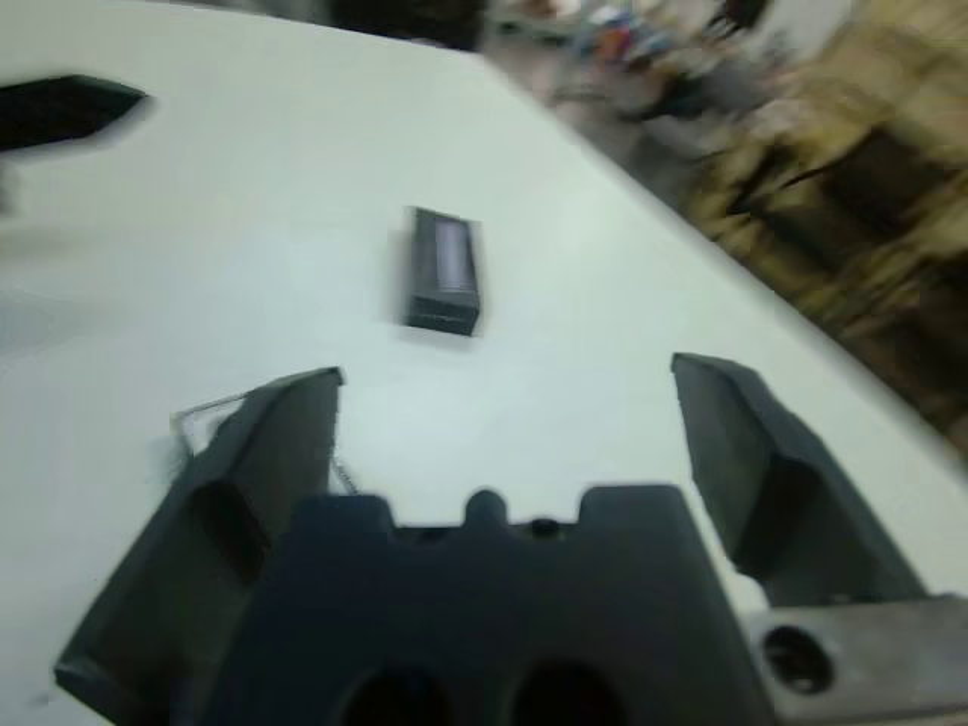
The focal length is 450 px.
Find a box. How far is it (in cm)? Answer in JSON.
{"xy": [442, 288], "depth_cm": 30.3}
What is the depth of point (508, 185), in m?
0.538
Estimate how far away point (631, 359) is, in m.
0.388
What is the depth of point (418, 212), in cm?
35.4
